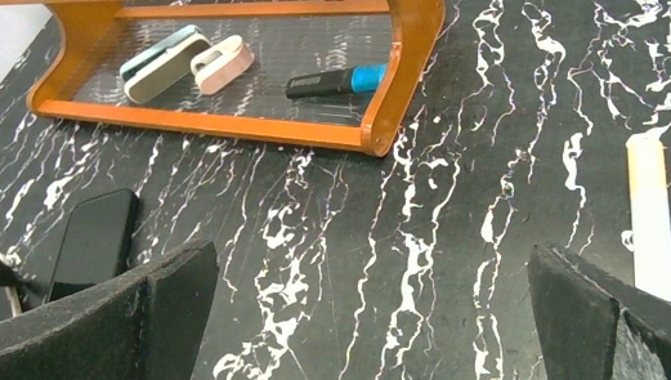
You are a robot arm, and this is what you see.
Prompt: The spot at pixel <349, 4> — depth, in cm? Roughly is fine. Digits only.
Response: 60

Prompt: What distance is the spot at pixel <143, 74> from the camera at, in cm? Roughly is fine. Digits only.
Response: 63

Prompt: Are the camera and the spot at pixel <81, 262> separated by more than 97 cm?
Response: No.

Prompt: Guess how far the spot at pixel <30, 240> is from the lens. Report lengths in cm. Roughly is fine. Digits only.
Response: 63

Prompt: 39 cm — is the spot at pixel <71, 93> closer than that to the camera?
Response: No.

